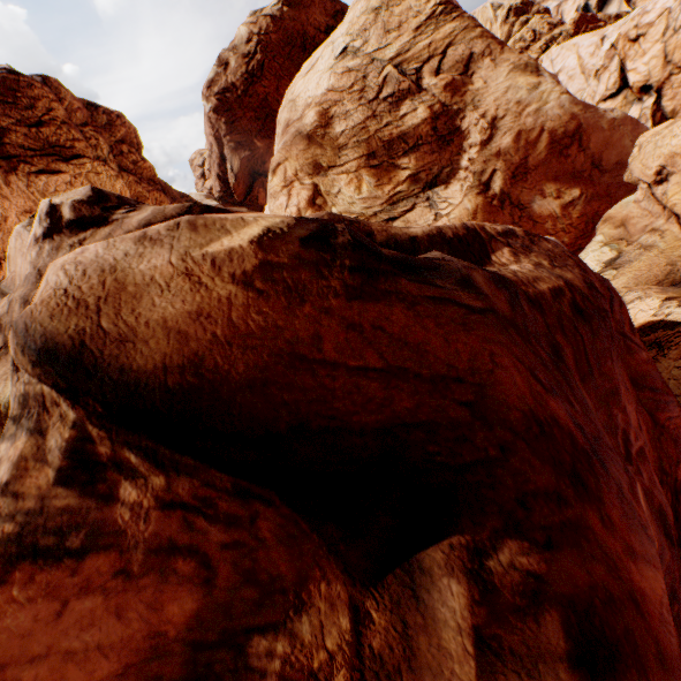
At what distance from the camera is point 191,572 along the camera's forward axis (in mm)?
3577

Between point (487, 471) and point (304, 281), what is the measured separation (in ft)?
9.65

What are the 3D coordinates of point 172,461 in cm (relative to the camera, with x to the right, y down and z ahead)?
(-169, 121, 369)

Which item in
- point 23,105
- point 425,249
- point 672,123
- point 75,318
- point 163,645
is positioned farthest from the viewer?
point 23,105

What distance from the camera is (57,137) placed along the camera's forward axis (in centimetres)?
2318

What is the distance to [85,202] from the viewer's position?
742cm

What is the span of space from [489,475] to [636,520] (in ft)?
7.50

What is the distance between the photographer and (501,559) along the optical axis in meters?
3.77

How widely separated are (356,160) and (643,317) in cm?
2087

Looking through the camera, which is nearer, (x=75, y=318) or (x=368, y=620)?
(x=368, y=620)

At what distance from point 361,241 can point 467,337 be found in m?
1.71

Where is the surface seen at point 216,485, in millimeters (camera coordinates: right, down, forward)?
(-1247, 1444, 3686)

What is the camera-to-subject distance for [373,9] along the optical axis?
29428 mm

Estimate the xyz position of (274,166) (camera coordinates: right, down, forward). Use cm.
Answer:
(-552, -1455, 3025)

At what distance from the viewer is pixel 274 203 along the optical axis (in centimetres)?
3093

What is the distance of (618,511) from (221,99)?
2116 inches

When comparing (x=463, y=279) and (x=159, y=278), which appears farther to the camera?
(x=463, y=279)

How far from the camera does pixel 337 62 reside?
29.9 metres

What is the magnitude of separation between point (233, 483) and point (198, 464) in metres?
0.39

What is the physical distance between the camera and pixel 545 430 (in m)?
4.59

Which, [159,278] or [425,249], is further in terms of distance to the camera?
[425,249]

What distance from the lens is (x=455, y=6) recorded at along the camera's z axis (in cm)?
2813

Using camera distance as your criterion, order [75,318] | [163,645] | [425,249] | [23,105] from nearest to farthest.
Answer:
[163,645], [75,318], [425,249], [23,105]
